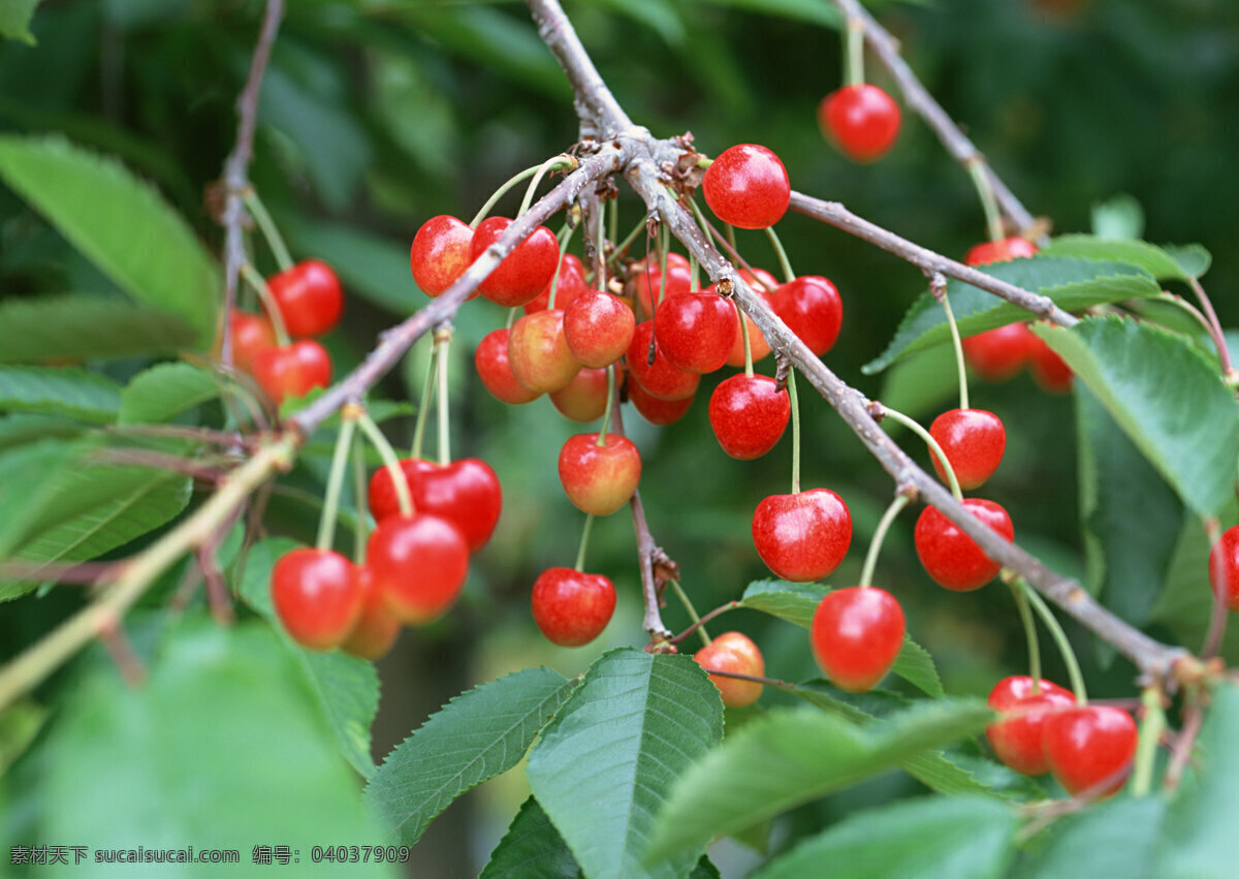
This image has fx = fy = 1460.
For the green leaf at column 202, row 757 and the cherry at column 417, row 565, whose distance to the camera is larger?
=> cherry
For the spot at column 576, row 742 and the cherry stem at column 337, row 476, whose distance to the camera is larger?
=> spot at column 576, row 742
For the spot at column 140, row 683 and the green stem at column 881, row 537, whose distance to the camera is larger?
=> green stem at column 881, row 537
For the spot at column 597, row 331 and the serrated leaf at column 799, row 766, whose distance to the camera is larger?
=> spot at column 597, row 331
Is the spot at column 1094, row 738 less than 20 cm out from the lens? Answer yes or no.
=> No.
